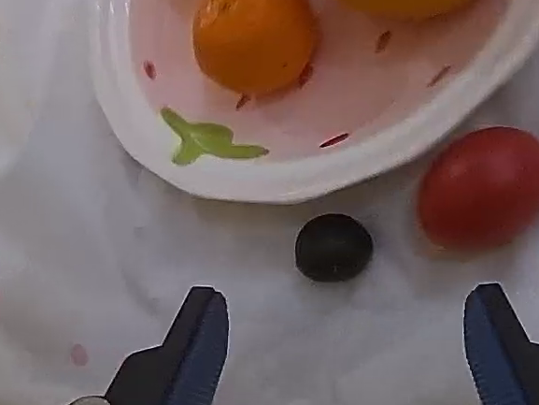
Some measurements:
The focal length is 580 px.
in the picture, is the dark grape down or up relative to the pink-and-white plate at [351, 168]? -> down
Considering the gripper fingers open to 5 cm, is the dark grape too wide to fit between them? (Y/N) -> N
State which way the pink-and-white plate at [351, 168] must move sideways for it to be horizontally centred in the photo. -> left
